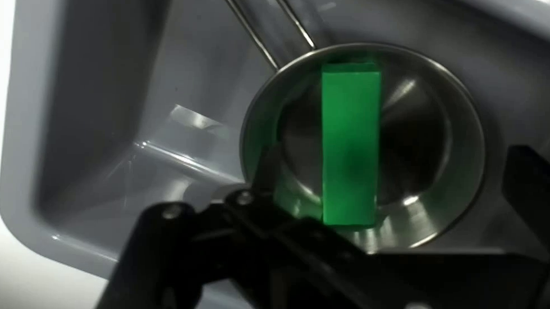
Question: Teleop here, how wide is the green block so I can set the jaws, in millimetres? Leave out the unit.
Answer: 28

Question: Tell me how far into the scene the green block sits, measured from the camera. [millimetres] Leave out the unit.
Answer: 193

